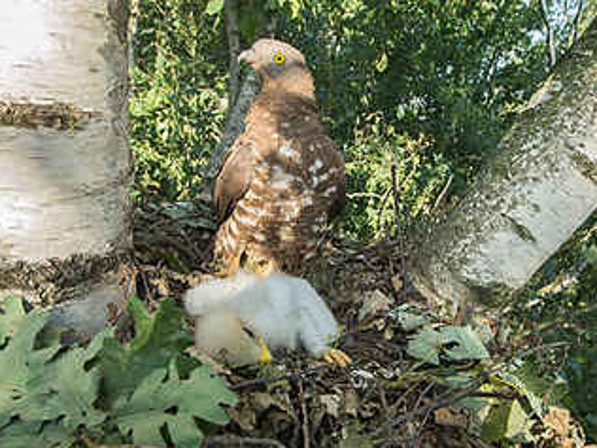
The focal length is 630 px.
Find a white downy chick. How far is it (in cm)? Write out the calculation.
Pixel: (263, 314)
Opposite edges: (184, 301), (337, 327)
Apparent size = sqrt((337 - 184)**2 + (327 - 301)**2) = 155 px
Physical size ~ 21.1 cm
Distance = focal length * physical size / apparent size = 630 * 21.1 / 155 = 85.8 cm
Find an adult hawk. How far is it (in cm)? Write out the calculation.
Pixel: (278, 169)
Opposite edges: (269, 269), (288, 44)
Apparent size = sqrt((288 - 269)**2 + (269 - 44)**2) = 226 px
Physical size ~ 40.8 cm
Distance = focal length * physical size / apparent size = 630 * 40.8 / 226 = 113.7 cm
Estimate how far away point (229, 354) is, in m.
0.682
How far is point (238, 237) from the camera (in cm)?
112.9
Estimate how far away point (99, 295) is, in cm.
68.2
